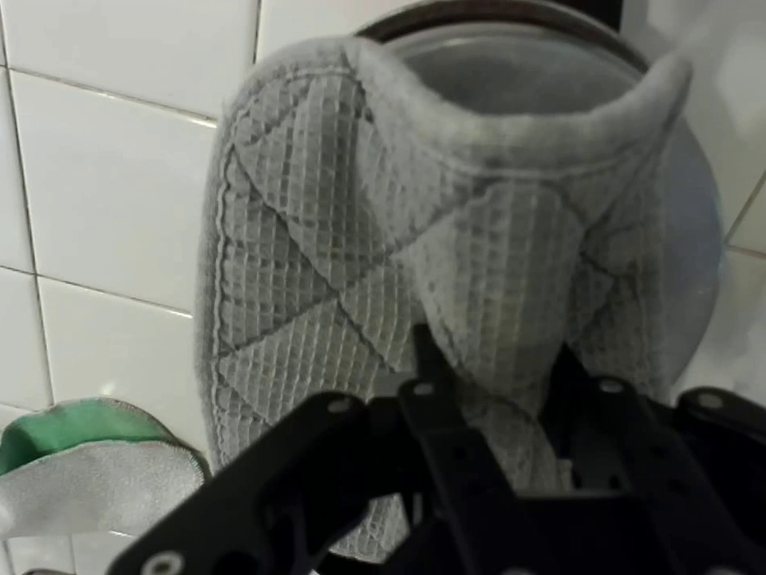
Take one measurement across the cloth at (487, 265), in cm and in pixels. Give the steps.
Physical size ≈ 11.7 cm
Opposite edges: (201, 247), (659, 276)
Apparent size = √((659 - 201)² + (276 - 247)²) = 459 px
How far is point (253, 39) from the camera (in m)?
0.241
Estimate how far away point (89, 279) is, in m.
0.319
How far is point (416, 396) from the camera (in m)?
0.124
